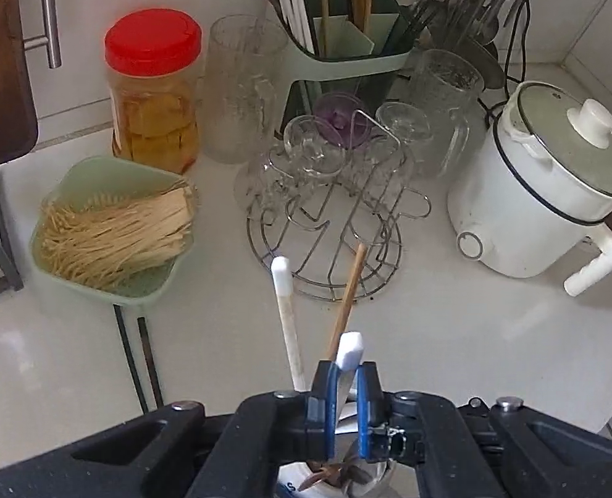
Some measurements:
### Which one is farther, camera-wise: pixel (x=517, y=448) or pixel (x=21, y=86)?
Pixel (x=21, y=86)

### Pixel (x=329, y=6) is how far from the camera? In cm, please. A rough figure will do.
49 centimetres

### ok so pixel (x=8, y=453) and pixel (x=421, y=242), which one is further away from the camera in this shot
Pixel (x=421, y=242)

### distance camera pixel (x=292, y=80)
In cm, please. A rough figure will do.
46 centimetres

